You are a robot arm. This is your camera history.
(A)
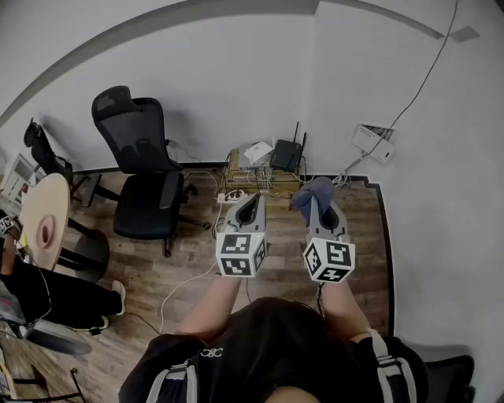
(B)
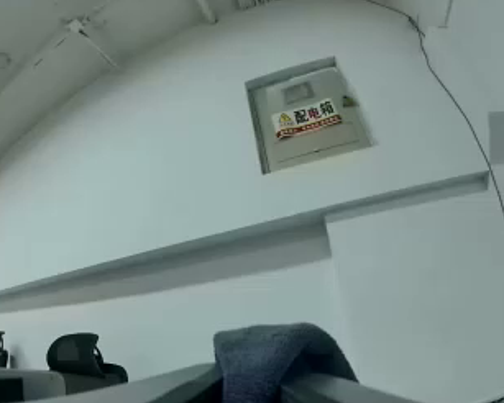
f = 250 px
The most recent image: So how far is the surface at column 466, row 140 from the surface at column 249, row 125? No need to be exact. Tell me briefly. Estimated: 90 cm.
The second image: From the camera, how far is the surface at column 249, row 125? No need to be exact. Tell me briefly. I'd estimate 110 cm.
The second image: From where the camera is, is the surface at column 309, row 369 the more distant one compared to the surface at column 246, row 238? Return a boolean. false
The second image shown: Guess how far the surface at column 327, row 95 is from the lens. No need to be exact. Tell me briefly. Roughly 110 cm.
